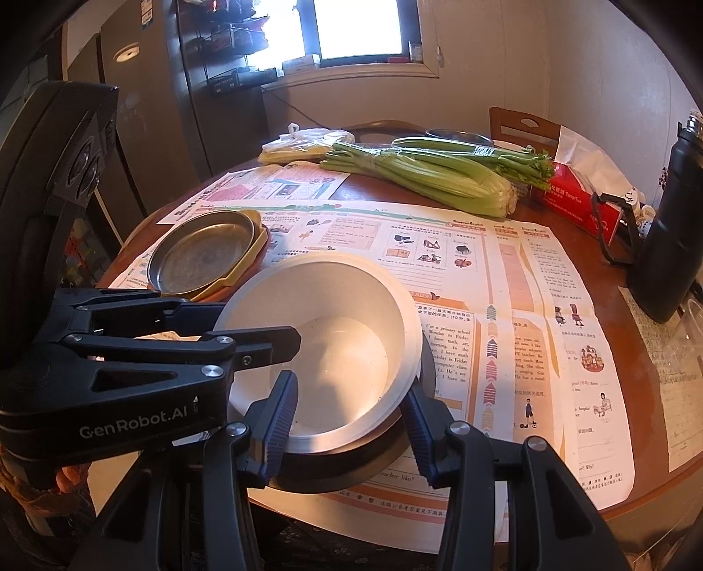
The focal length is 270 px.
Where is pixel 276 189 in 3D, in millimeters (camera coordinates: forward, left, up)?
(462, 136, 222)

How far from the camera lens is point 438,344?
0.202 m

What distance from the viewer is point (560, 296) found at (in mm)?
223

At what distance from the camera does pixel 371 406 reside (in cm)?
14.1

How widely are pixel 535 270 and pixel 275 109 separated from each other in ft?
4.899

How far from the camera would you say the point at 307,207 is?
0.386 m

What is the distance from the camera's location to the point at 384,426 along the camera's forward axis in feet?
0.326

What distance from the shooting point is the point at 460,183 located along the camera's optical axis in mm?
329

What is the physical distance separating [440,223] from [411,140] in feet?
1.026

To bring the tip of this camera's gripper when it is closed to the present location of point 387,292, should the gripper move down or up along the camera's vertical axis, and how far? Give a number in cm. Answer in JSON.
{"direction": "up", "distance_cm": 4.4}

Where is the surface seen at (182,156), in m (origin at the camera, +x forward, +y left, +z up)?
(0.764, 0.631, 0.574)

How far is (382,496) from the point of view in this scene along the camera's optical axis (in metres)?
0.132

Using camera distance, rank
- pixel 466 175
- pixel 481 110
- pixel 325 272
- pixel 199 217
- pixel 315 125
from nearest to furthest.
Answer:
pixel 325 272 < pixel 199 217 < pixel 466 175 < pixel 481 110 < pixel 315 125

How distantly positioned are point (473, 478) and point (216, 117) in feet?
4.153

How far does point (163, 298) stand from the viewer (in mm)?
125

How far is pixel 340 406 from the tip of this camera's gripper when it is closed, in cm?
2.6

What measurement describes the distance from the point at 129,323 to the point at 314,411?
4.49 inches

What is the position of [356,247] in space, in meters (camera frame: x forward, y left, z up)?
(0.300, -0.008, 0.068)

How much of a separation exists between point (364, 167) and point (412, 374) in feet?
1.475

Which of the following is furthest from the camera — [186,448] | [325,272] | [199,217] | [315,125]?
[315,125]

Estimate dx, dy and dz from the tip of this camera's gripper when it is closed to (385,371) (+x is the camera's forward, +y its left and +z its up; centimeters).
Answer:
(2.1, -2.0, 0.0)

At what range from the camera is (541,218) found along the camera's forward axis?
33.7 cm

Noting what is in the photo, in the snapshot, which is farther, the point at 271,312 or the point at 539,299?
the point at 539,299

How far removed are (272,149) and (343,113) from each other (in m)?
0.875

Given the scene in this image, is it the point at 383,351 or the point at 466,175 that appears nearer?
the point at 383,351

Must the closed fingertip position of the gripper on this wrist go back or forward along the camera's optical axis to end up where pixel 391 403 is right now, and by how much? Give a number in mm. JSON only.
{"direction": "back", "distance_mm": 30}

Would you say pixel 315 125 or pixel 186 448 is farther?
pixel 315 125
